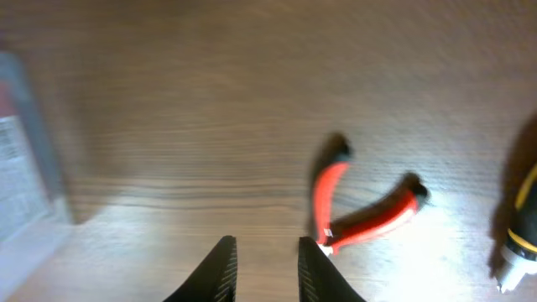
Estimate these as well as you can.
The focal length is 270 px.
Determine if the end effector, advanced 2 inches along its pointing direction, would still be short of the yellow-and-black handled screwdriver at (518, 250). yes
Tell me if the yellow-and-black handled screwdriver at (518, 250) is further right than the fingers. yes
